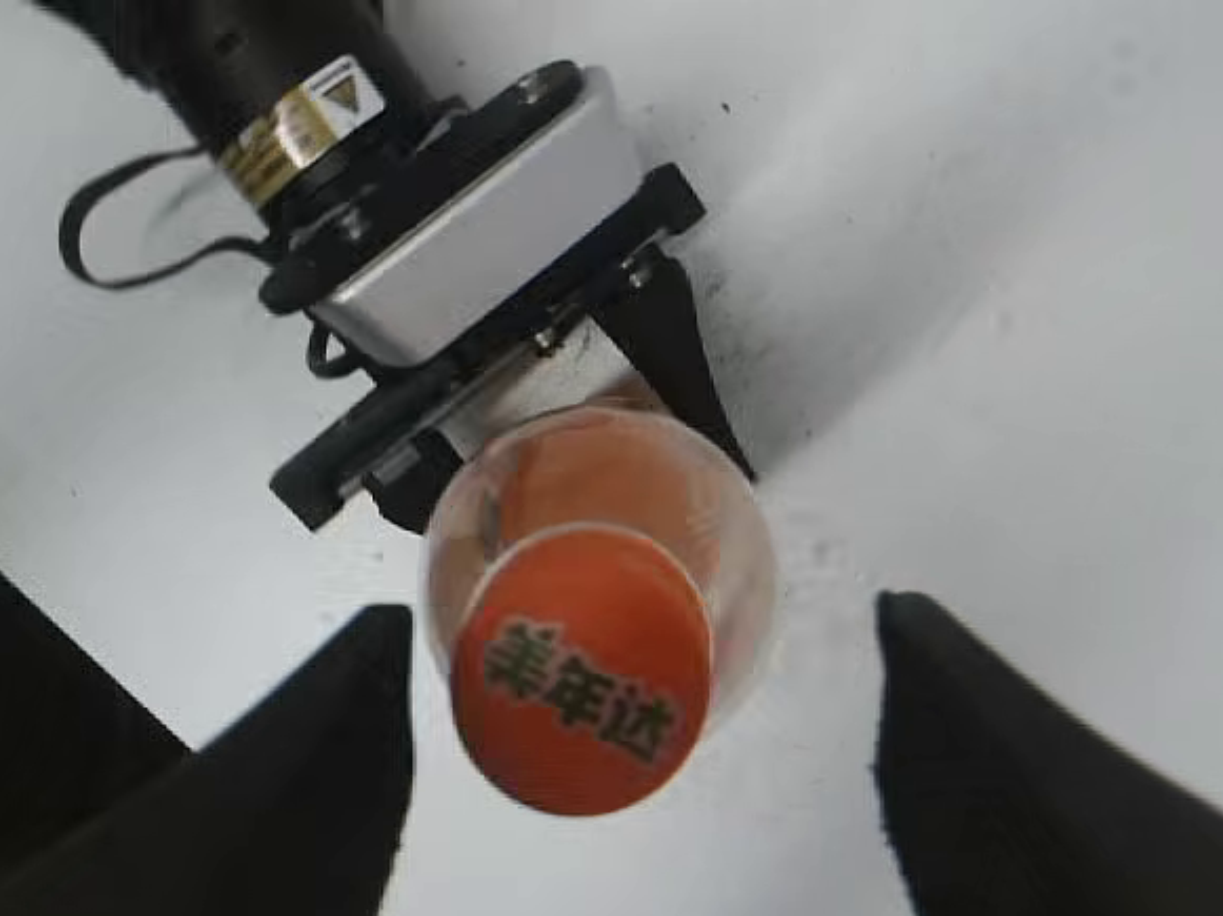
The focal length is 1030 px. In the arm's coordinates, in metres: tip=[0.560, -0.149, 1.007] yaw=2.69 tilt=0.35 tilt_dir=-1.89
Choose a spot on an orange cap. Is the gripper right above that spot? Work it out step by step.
Orange cap: at (582, 670)
Going straight down, the gripper lands at: (647, 683)
Error right in the image ≈ -0.006 m
Error up in the image ≈ 0.006 m
Image right, in the arm's axes = (cos(yaw), sin(yaw)) = (cos(2.69), sin(2.69)) = (-0.900, 0.436)
Image up, in the arm's axes = (-sin(yaw), cos(yaw)) = (-0.436, -0.900)
Move = error right * image right + error up * image up = -0.006 * (-0.900, 0.436) + 0.006 * (-0.436, -0.900) = (0.003, -0.008) m
Target = tip + move = (0.560, -0.149) + (0.003, -0.008) = (0.563, -0.157) m
Length of the move = sqrt(0.003^2 + (-0.008)^2) = 0.009 m
Lined up (within 0.02 m)? 0.009 < 0.02, so yes
